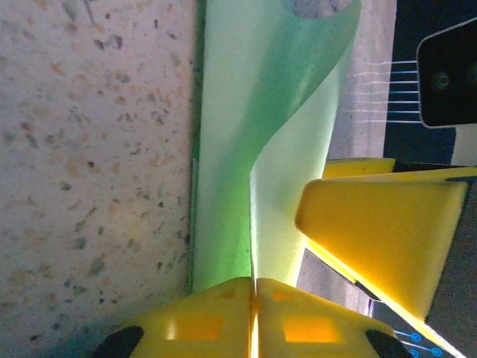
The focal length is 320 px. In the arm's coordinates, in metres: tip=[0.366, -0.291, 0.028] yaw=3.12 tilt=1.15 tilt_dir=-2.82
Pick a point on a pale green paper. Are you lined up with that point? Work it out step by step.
Pale green paper: at (268, 56)
Going straight down, the gripper lands at: (253, 295)
Error right in the image ≈ 0.033 m
Error up in the image ≈ 0.073 m
Image right, in the arm's axes = (cos(yaw), sin(yaw)) = (cos(3.12), sin(3.12)) = (-1.000, 0.022)
Image up, in the arm's axes = (-sin(yaw), cos(yaw)) = (-0.022, -1.000)
Move = error right × image right + error up × image up = 0.033 × (-1.000, 0.022) + 0.073 × (-0.022, -1.000) = (-0.035, -0.072) m
New position = tip + move = (0.366, -0.291) + (-0.035, -0.072) = (0.331, -0.363) m
Length of the move = √((-0.035)² + (-0.072)²) = 0.080 m
Lined up (within 0.02 m)? 0.080 ≥ 0.02, so no
